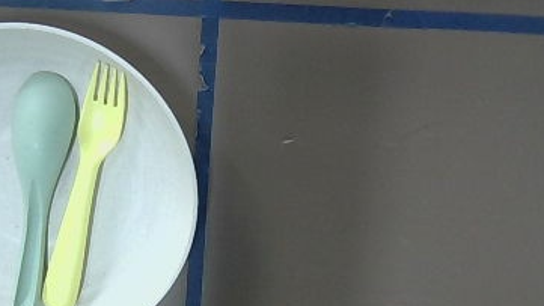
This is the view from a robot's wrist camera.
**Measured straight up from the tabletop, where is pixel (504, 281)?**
0.000 metres

